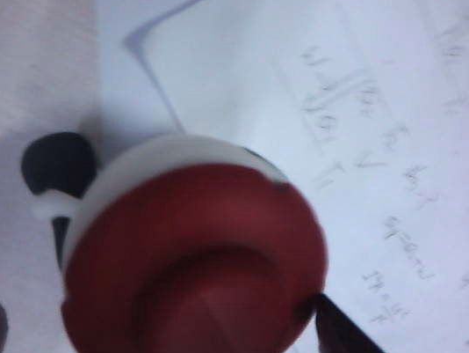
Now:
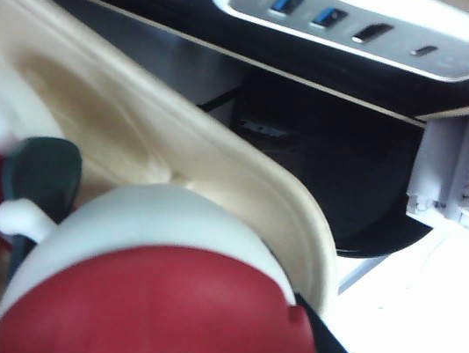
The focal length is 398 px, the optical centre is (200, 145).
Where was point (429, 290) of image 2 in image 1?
out of view
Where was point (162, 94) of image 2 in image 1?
out of view
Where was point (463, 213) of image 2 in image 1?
out of view
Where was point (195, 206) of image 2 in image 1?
moved
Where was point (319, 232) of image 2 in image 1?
out of view
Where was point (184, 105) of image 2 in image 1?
out of view
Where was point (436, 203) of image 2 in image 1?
out of view
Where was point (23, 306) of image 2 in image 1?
on the gripper
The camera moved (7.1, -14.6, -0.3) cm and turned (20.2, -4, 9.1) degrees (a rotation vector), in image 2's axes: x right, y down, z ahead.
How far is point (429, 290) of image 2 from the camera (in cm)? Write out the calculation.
Match in image 1: out of view, so can't triangulate
Depth by eye ≈ 18.0 cm
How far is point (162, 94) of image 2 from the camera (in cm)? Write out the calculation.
Match in image 1: out of view, so can't triangulate
Depth by eye ≈ 12.0 cm
